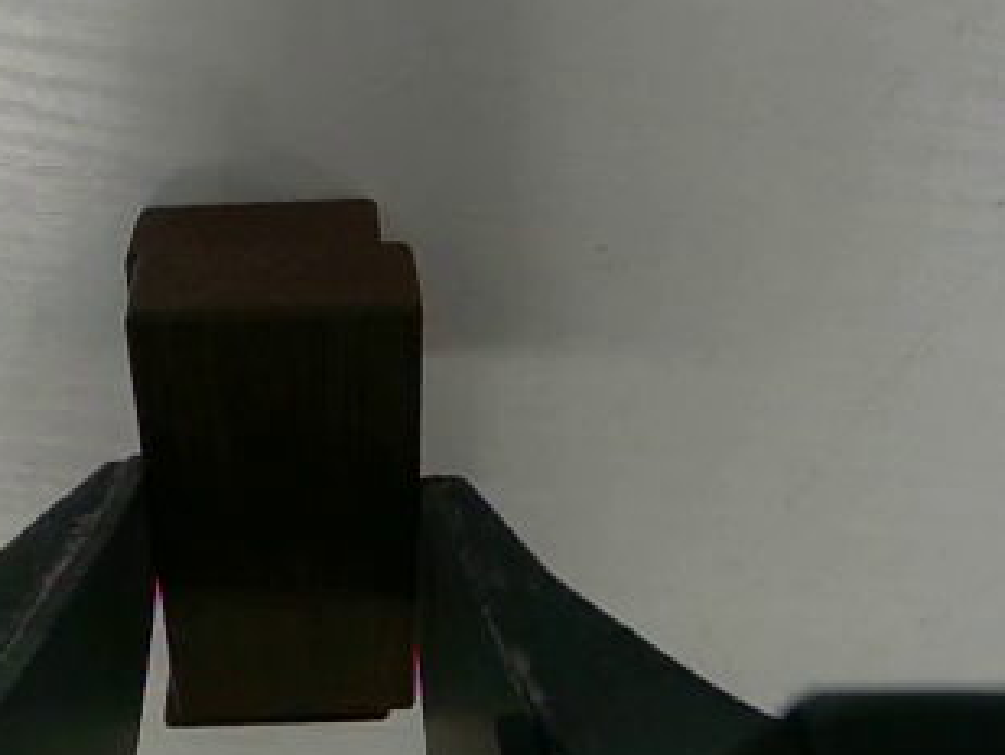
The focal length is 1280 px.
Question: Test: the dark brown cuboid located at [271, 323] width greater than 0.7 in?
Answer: yes

